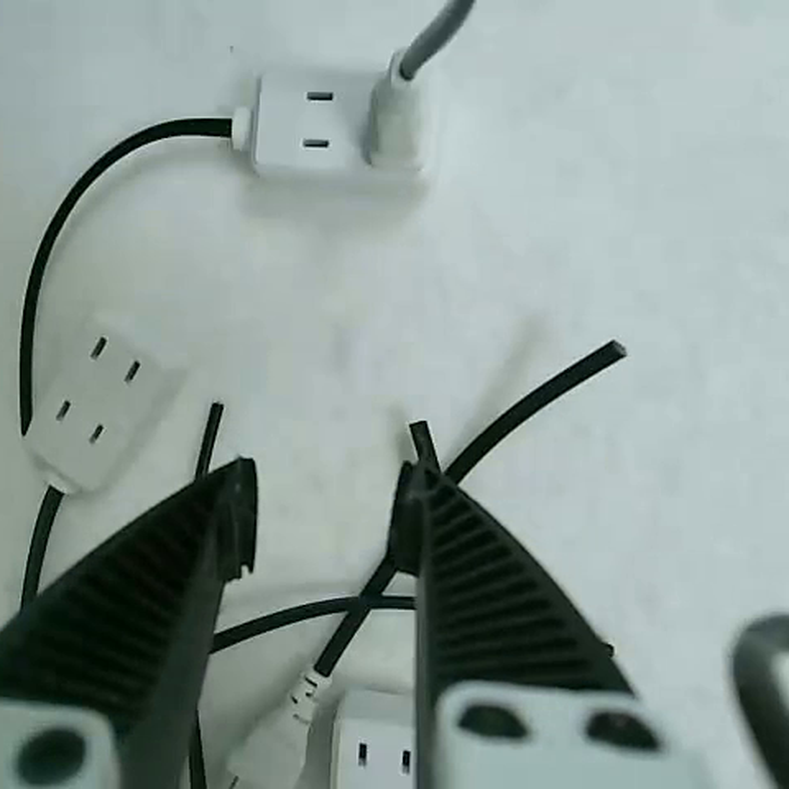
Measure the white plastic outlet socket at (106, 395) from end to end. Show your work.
Physical size: about 4.6 cm
Opposite edges: (49, 475), (139, 350)
Size in the image = sqrt((139 - 49)^2 + (475 - 350)^2) = 154 px
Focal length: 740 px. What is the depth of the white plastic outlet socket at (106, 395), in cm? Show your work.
Distance = focal length * physical size / size in the image = 740 * 4.6 / 154 = 22.1 cm
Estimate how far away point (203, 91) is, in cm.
22.3
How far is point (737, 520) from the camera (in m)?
0.200
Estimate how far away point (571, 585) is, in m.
0.210
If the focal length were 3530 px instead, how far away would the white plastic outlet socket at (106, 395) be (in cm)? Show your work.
Distance = focal length * physical size / size in the image = 3530 * 4.6 / 154 = 105.4 cm
